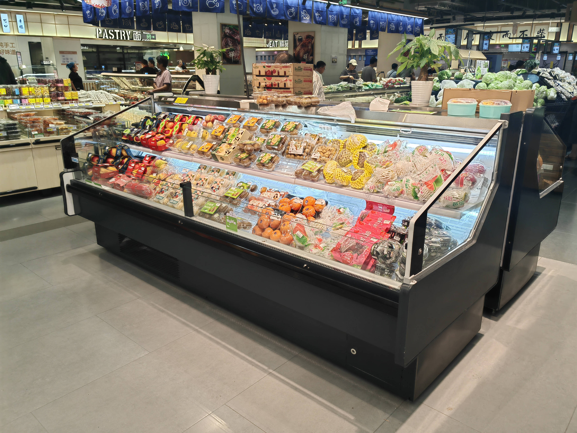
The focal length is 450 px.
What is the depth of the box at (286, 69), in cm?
369.3
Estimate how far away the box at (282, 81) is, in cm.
373.3
